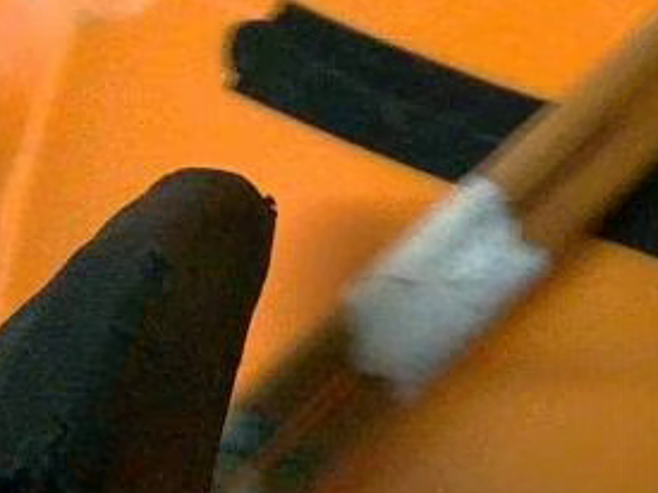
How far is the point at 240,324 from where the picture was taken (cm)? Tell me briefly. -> About 9.6 centimetres from the camera.
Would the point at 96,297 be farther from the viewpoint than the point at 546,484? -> nope
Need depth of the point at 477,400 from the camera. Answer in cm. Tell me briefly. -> I'd say 11.9 centimetres.
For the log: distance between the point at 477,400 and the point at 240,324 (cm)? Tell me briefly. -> Close to 3.7 centimetres.
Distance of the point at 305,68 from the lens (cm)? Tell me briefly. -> Around 14.2 centimetres.
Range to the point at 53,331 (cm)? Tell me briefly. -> I'd say 7.3 centimetres.
